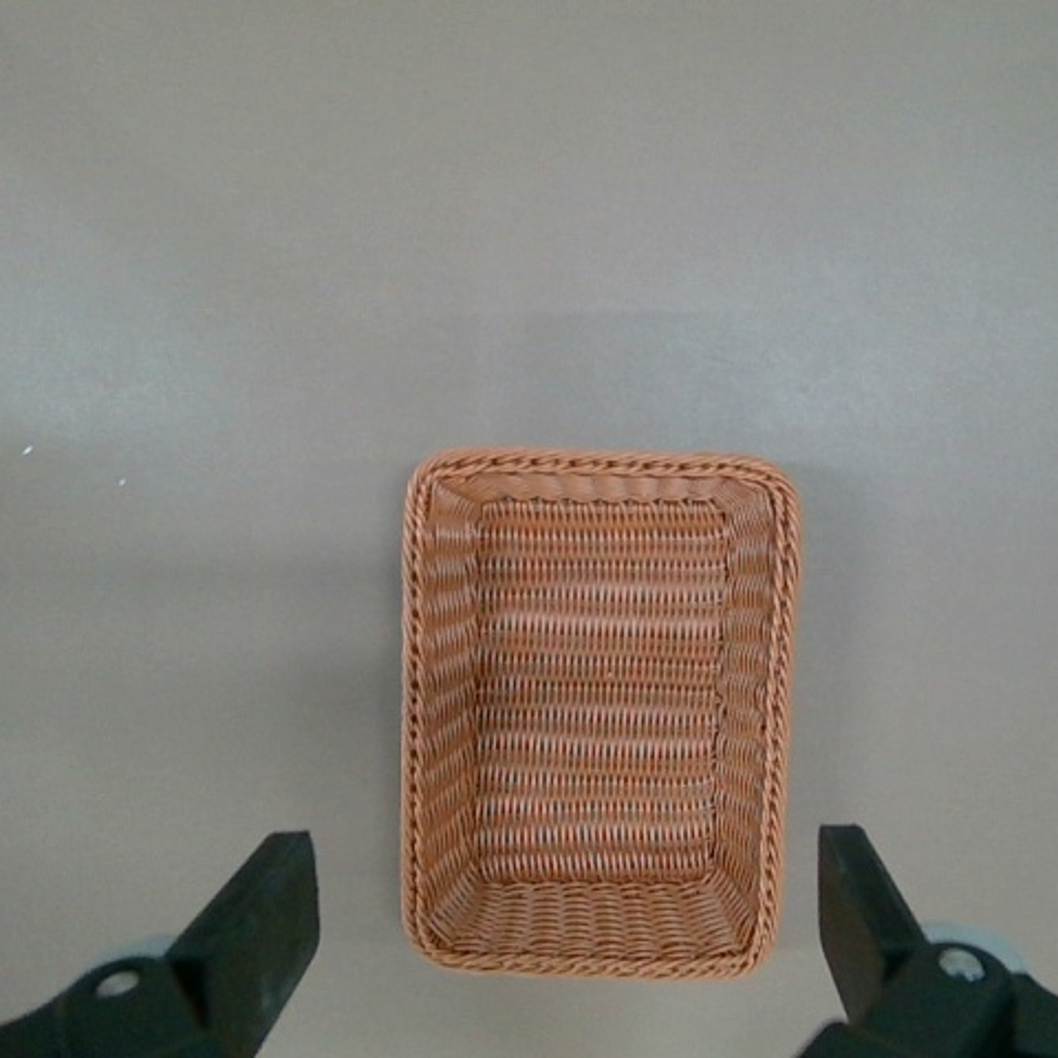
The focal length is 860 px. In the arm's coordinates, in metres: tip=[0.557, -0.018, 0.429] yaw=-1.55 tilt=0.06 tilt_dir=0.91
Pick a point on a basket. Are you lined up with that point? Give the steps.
Basket: pixel (602, 596)
Going straight down, the gripper lands at: (633, 572)
Offset right in the picture: about -0.021 m
Offset up in the picture: about -0.016 m
Picture right, in the arm's axes = (cos(yaw), sin(yaw)) = (cos(-1.55), sin(-1.55)) = (0.021, -1.000)
Picture up, in the arm's axes = (-sin(yaw), cos(yaw)) = (1.000, 0.021)
Move = offset right * picture right + offset up * picture up = -0.021 * (0.021, -1.000) + (-0.016) * (1.000, 0.021) = (-0.016, 0.021) m
Goal = tip + move = (0.557, -0.018) + (-0.016, 0.021) = (0.541, 0.003) m
Distance to move = sqrt((-0.016)^2 + 0.021^2) = 0.026 m
Lined up (within 0.02 m)? 0.026 >= 0.02, so no
